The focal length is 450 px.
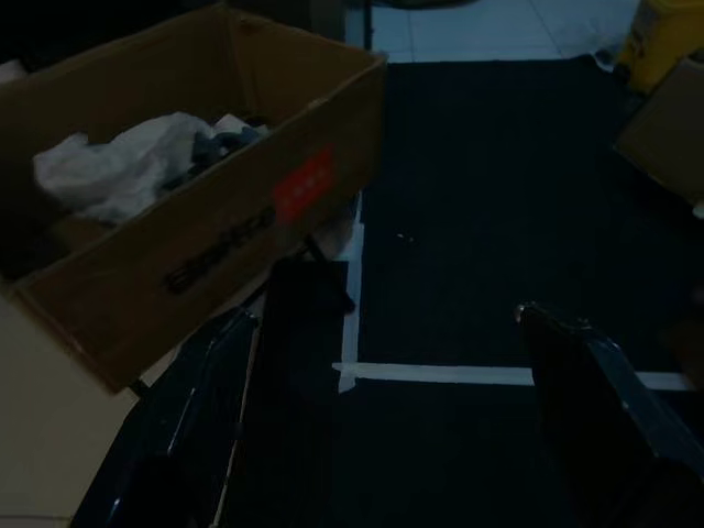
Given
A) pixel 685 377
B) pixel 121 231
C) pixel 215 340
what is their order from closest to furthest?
pixel 215 340 → pixel 121 231 → pixel 685 377

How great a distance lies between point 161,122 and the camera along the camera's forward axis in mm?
527

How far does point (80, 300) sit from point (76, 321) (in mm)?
19

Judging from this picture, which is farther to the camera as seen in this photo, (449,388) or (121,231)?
(449,388)

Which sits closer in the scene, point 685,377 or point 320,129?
point 320,129

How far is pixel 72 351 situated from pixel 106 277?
0.072 m

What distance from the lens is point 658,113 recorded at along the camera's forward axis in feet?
3.473

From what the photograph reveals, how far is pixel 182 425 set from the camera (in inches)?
2.69

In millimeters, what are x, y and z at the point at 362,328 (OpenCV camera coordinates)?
(12, 140, 938)

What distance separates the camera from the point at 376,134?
0.593 m

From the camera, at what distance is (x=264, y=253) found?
52.2cm

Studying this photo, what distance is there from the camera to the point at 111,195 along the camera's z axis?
51.0 centimetres

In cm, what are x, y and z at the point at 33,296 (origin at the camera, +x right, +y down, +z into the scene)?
(-22.7, 2.5, 31.6)

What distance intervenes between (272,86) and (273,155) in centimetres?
32.5

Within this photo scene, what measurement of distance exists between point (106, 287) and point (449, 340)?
2.245ft

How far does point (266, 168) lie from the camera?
44.6 centimetres

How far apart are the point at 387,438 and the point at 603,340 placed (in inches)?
30.10

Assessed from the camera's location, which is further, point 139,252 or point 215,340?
point 139,252

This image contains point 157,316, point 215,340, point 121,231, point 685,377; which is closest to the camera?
point 215,340

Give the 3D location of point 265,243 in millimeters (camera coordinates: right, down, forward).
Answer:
(-103, -20, 513)

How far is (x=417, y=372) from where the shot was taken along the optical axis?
2.844 ft

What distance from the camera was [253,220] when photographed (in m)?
0.472

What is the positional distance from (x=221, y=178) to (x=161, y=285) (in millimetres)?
112
